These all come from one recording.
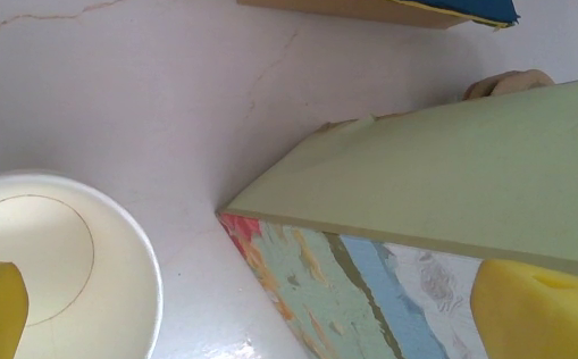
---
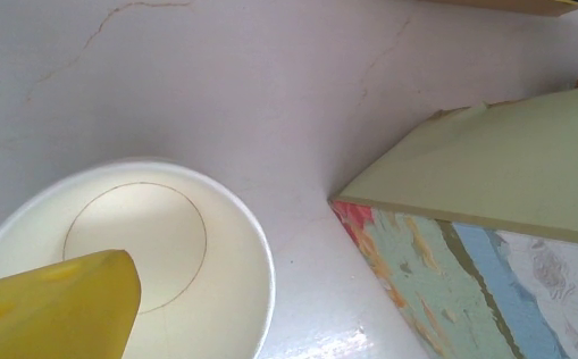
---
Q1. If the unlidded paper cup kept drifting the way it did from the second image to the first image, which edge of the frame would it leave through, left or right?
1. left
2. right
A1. 1. left

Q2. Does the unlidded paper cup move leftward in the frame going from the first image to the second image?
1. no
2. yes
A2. 1. no

